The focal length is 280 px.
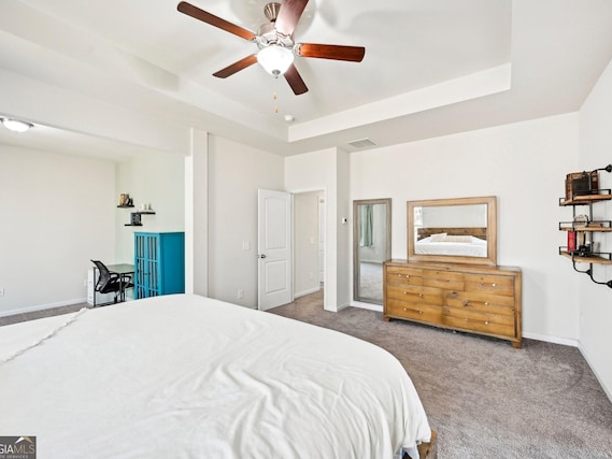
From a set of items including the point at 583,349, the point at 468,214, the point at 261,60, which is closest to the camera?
the point at 261,60

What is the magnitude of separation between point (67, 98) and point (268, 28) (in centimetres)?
204

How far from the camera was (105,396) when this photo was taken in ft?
3.34

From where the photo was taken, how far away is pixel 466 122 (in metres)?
3.30

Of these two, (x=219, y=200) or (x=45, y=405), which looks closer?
(x=45, y=405)

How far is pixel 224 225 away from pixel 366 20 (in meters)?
2.97

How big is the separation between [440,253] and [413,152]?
1.51m

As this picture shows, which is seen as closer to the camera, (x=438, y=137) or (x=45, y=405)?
(x=45, y=405)

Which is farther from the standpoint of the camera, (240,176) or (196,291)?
(240,176)

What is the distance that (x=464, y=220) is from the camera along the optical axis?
368 cm

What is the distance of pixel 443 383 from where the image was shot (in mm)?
2371

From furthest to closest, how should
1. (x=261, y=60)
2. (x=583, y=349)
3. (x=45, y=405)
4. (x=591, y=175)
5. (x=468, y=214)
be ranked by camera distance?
(x=468, y=214) > (x=583, y=349) > (x=591, y=175) > (x=261, y=60) > (x=45, y=405)

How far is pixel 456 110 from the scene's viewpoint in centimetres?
295

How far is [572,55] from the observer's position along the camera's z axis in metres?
2.03

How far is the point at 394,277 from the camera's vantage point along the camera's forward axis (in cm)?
384

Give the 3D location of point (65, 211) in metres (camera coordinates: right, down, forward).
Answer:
(-4.19, -0.32, 4.99)

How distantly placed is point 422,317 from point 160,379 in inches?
129

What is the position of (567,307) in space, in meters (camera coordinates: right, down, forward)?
(2.92, 0.87, 3.07)

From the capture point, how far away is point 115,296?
4999mm

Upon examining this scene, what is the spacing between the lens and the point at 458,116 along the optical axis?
10.3ft

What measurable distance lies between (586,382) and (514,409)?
0.92m

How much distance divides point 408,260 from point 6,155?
6303mm

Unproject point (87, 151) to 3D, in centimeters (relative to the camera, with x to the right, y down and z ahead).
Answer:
(-364, -132, 479)
